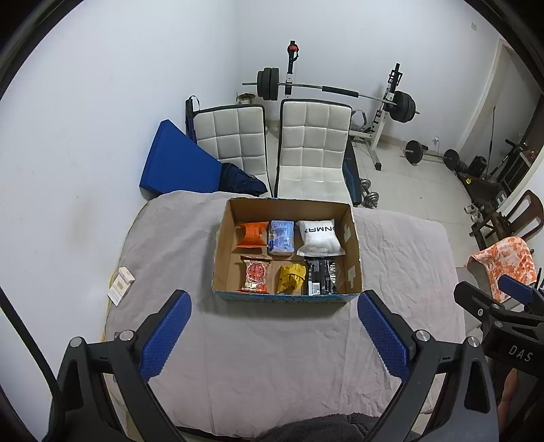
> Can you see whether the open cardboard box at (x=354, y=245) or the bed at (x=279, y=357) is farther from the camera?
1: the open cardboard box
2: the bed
1
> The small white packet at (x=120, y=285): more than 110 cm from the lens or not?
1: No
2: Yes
1
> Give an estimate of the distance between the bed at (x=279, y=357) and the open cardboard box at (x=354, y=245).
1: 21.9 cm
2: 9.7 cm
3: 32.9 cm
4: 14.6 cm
3
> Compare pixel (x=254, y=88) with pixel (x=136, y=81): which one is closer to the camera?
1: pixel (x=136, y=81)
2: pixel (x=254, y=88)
1
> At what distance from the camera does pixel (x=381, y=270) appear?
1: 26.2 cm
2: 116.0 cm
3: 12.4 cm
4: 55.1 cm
4
